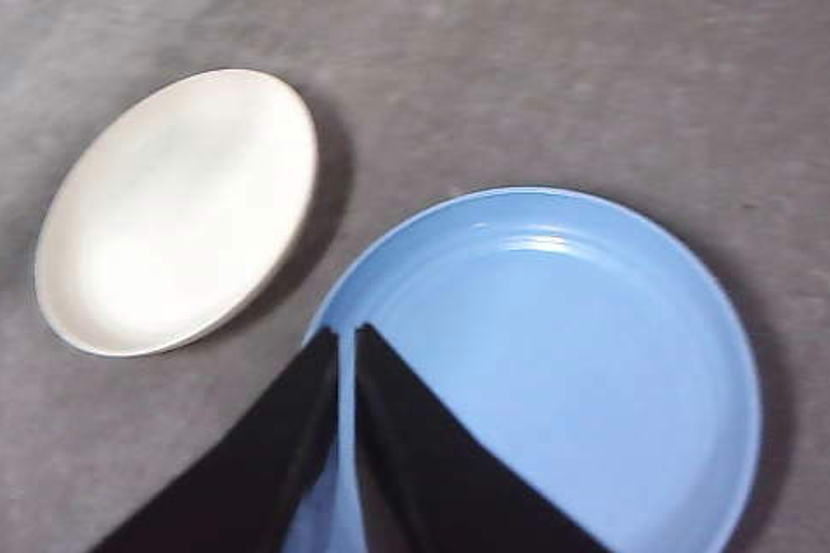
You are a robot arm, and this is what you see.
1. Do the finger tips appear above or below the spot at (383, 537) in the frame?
above
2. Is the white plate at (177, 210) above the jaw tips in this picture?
yes
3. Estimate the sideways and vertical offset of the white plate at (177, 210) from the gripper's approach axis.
left 10.7 centimeters, then down 13.9 centimeters
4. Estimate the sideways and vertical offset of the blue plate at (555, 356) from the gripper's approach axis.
right 9.5 centimeters, then down 13.6 centimeters
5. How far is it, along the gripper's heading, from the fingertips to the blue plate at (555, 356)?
about 19.3 centimeters
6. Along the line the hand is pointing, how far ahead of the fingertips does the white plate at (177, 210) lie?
about 35.6 centimeters
